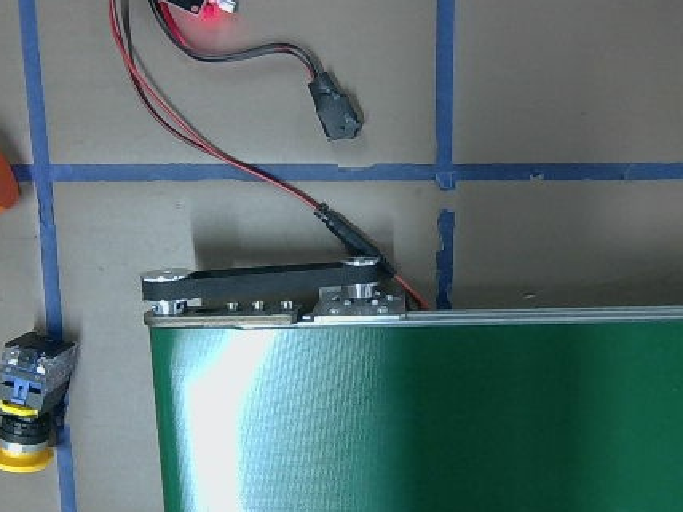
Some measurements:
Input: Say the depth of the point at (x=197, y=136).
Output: about 17 inches
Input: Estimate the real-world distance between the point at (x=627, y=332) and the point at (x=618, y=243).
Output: about 3 inches
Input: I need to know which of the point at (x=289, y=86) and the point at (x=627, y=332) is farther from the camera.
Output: the point at (x=289, y=86)
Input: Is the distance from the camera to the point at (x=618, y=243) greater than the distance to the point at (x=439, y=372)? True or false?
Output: true
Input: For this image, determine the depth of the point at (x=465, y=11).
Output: about 16 inches
